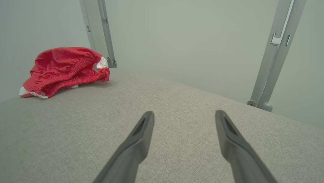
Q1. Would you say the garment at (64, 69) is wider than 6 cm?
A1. Yes.

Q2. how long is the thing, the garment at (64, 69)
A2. close to 21.6 cm

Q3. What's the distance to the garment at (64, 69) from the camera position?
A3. It's 40.6 cm away.

